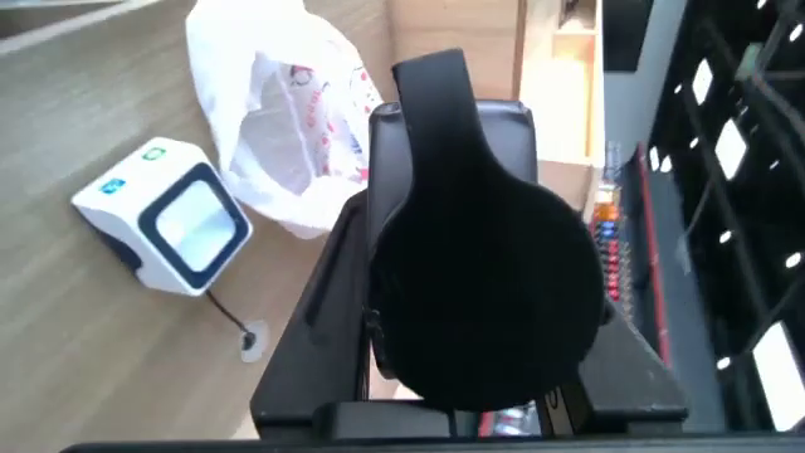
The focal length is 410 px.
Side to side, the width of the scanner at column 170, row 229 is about 10 centimetres.
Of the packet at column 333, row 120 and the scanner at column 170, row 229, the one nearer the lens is the scanner.
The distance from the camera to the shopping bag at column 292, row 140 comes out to 58 centimetres.
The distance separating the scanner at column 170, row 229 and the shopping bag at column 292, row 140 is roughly 27 centimetres.
